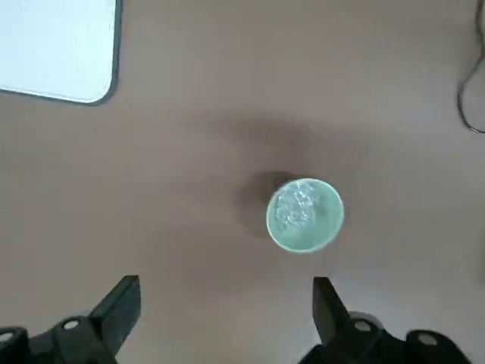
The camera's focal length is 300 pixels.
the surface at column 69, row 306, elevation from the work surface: 0.000m.
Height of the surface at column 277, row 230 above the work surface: 0.027m.
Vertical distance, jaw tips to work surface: 0.320m.
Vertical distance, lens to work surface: 0.456m.
